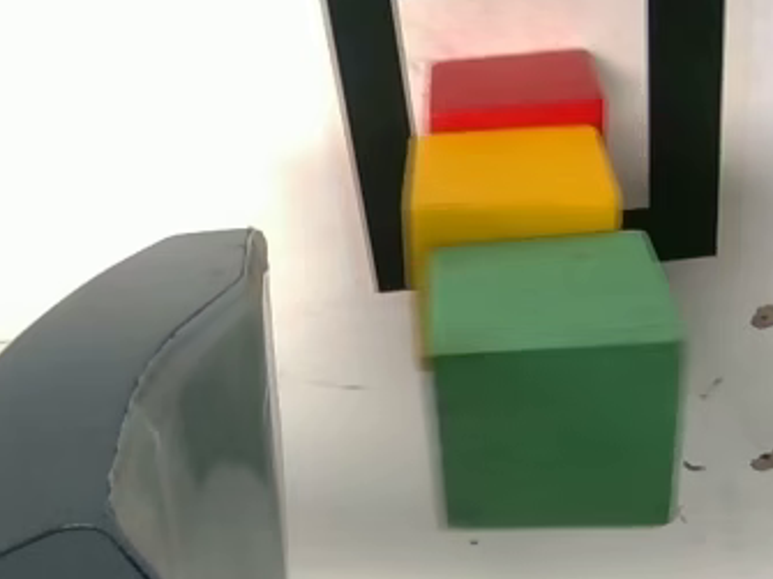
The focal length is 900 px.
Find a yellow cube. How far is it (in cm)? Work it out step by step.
Location: (518, 183)
Edges: (407, 232), (611, 164)
Span in pixels = sqrt((611 - 407)^2 + (232 - 164)^2) = 215 px
Real span ≈ 4.5 cm
Distance = focal length * real span / span in pixels = 900 * 4.5 / 215 = 18.8 cm
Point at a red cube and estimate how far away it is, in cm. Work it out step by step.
Location: (543, 88)
Edges: (430, 93), (601, 93)
Span in pixels = 601 - 430 = 171 px
Real span ≈ 3.9 cm
Distance = focal length * real span / span in pixels = 900 * 3.9 / 171 = 20.5 cm
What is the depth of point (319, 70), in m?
0.247
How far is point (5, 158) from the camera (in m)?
0.277
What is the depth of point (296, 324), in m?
0.292
